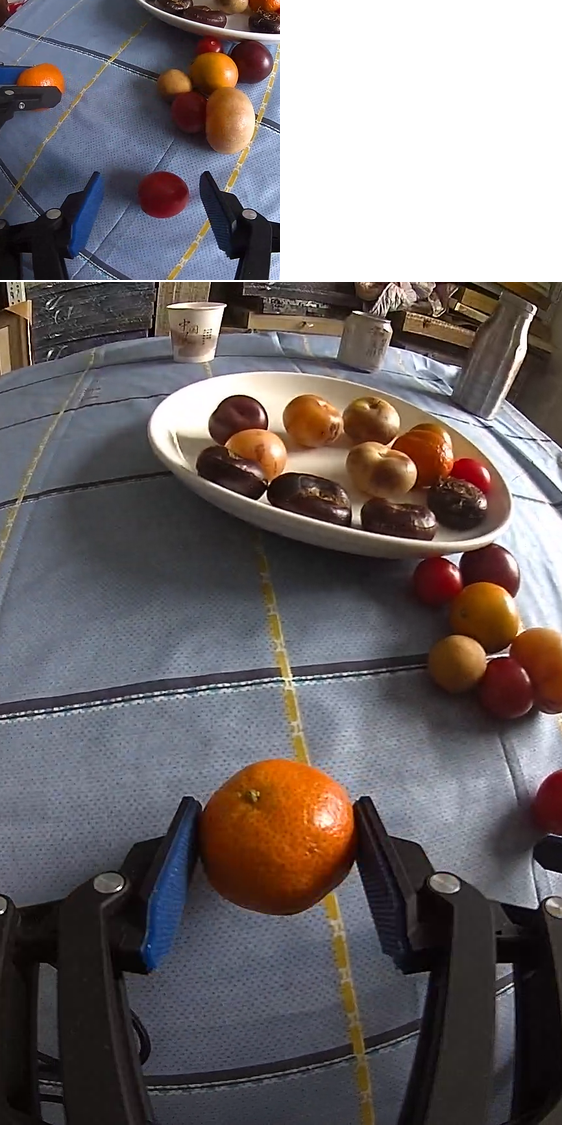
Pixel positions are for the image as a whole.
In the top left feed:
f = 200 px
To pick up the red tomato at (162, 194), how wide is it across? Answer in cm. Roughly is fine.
3 cm
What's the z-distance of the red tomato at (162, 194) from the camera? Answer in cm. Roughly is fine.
11 cm
